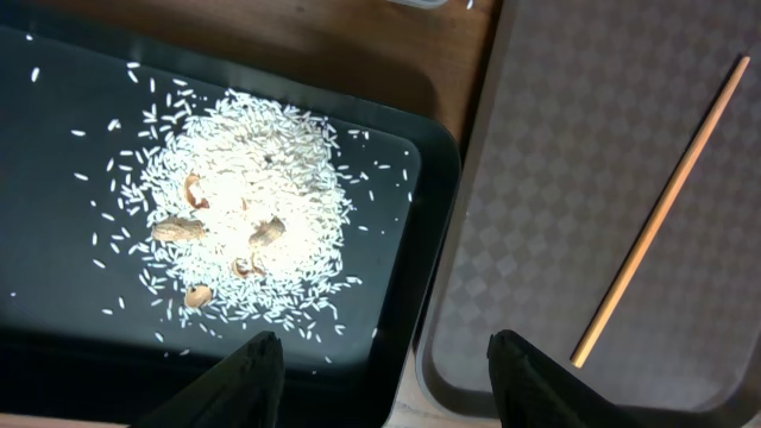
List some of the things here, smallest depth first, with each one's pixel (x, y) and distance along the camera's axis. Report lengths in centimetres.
black baking tray: [64, 111], 19.7 cm
white rice pile: [251, 161], 21.1 cm
gray baking pan: [589, 108], 24.7 cm

